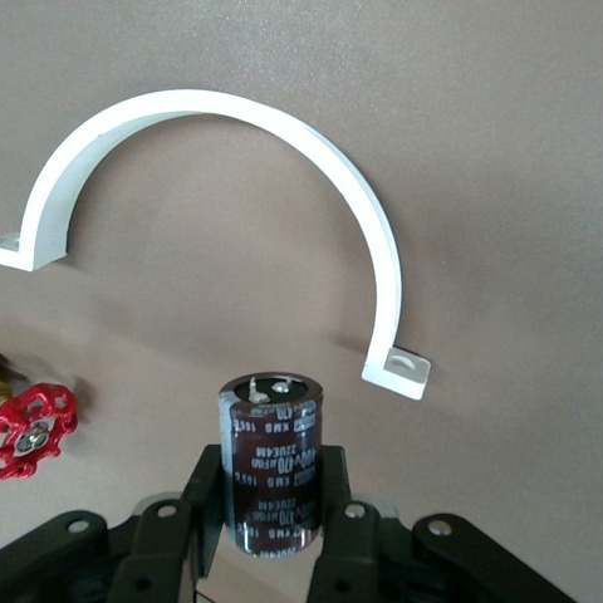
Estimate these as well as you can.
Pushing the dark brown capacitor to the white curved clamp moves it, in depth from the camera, farther
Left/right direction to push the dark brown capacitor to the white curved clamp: right.
